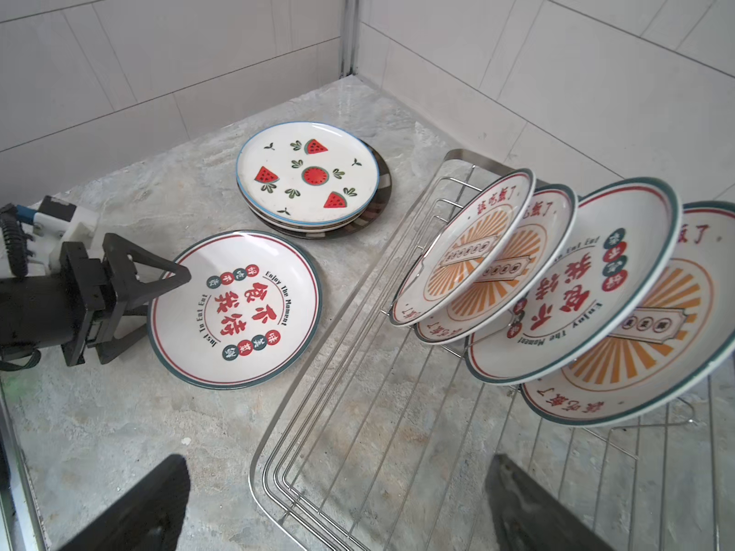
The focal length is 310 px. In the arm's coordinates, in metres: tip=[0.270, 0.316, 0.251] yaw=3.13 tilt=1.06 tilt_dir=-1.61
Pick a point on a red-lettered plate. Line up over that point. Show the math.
Red-lettered plate: pixel (238, 310)
Going straight down, the gripper lands at: (316, 504)
Error right in the picture ~ -0.099 m
Error up in the picture ~ 0.189 m
Picture right, in the arm's axes = (cos(yaw), sin(yaw)) = (cos(3.13), sin(3.13)) = (-1.000, 0.012)
Picture up, in the arm's axes = (-sin(yaw), cos(yaw)) = (-0.012, -1.000)
Move = error right * picture right + error up * picture up = -0.099 * (-1.000, 0.012) + 0.189 * (-0.012, -1.000) = (0.097, -0.190) m
Target = tip + move = (0.270, 0.316) + (0.097, -0.190) = (0.367, 0.126) m
Length of the move = sqrt(0.097**2 + (-0.190)**2) = 0.213 m
Lined up before moving (within 0.02 m)? 0.213 >= 0.02, so no
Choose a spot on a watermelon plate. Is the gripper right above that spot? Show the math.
Watermelon plate: pixel (307, 174)
Going straight down, the gripper lands at: (316, 504)
Error right in the picture ~ -0.019 m
Error up in the picture ~ 0.387 m
Picture right, in the arm's axes = (cos(yaw), sin(yaw)) = (cos(3.13), sin(3.13)) = (-1.000, 0.012)
Picture up, in the arm's axes = (-sin(yaw), cos(yaw)) = (-0.012, -1.000)
Move = error right * picture right + error up * picture up = -0.019 * (-1.000, 0.012) + 0.387 * (-0.012, -1.000) = (0.014, -0.387) m
Target = tip + move = (0.270, 0.316) + (0.014, -0.387) = (0.284, -0.071) m
Length of the move = sqrt(0.014**2 + (-0.387)**2) = 0.387 m
Lined up (within 0.02 m)? 0.387 >= 0.02, so no
